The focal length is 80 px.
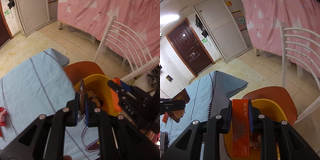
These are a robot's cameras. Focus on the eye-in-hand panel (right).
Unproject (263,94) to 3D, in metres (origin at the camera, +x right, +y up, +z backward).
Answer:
(0.174, -0.106, -0.523)

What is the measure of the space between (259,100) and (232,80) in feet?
0.602

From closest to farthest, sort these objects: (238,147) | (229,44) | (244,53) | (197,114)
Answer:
(238,147)
(197,114)
(229,44)
(244,53)

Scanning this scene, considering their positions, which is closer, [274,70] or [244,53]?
[274,70]

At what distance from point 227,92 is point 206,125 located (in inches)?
13.42

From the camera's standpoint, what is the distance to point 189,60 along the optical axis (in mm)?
2081

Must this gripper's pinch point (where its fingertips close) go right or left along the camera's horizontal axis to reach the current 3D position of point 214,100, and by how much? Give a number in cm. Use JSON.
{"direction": "left", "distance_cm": 7.6}

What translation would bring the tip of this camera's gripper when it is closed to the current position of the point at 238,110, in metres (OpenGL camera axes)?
(-0.003, 0.001, 0.028)

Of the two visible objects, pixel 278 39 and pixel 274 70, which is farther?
pixel 274 70

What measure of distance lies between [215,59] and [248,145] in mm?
2720

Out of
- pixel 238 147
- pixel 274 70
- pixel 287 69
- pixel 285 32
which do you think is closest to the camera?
pixel 238 147

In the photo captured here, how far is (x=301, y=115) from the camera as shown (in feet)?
0.888

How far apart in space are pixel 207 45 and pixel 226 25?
0.960m

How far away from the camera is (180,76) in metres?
1.865

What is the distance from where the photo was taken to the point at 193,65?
7.367ft

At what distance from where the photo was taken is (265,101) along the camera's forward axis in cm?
24.7

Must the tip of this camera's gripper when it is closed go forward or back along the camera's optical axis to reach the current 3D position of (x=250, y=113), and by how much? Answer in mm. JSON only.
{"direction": "back", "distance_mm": 39}

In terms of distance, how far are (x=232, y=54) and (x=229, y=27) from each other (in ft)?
2.611

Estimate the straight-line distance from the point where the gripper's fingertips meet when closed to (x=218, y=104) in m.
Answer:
0.120

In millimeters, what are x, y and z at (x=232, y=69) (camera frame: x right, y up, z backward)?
(-171, 244, -1760)

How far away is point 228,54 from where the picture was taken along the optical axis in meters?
2.014

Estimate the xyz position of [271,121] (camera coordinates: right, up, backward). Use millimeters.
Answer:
(34, -44, -68)

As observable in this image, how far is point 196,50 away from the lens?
2064mm

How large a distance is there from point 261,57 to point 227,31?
112.3 centimetres

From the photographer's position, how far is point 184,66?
2.061 metres

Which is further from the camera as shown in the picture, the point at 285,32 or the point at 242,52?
the point at 242,52

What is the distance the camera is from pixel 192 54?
2046 mm
